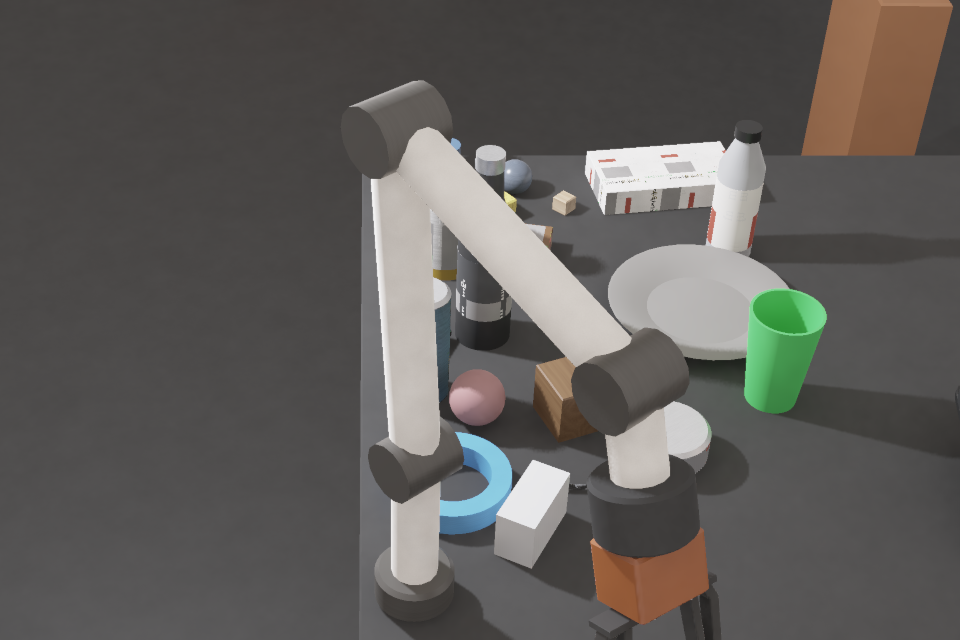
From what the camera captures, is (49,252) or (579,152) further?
(579,152)

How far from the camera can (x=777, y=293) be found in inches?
59.05

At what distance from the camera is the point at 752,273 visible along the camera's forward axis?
1.687 metres

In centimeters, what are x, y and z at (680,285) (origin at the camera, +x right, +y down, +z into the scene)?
(22.9, -3.9, 168.0)

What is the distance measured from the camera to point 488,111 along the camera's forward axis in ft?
11.052

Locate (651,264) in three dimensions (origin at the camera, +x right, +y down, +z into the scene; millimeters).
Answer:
(198, -64, 1695)

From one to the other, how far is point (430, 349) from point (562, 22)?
272.1cm

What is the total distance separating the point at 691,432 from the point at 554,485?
17.0cm

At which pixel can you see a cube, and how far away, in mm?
(564, 203), 1778 mm

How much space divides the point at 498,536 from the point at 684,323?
1.331ft

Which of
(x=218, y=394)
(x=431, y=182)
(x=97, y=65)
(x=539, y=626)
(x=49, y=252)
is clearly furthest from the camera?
(x=97, y=65)

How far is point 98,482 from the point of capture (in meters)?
2.398

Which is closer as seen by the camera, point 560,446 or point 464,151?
point 560,446

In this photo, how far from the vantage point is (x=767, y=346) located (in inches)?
57.55

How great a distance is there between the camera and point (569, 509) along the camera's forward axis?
4.599 ft

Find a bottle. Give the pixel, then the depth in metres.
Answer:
[738,191], 1.664 metres

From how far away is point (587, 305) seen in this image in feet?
3.218

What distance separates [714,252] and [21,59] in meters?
2.291

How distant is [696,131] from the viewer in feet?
10.936
